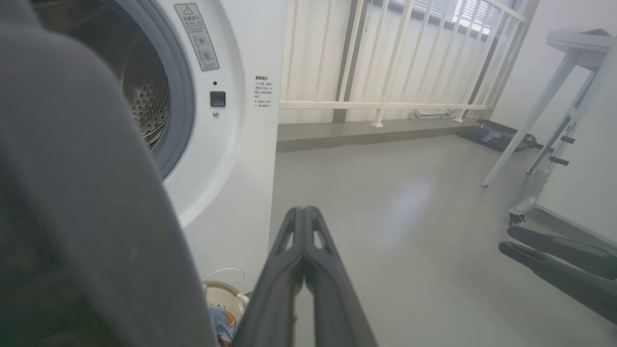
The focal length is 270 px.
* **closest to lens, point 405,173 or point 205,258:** point 205,258
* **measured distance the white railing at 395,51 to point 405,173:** 68.4 cm
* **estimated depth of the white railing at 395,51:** 145.1 cm
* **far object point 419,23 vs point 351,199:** point 419,23
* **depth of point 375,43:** 141.3 cm
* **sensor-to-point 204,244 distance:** 46.5 cm
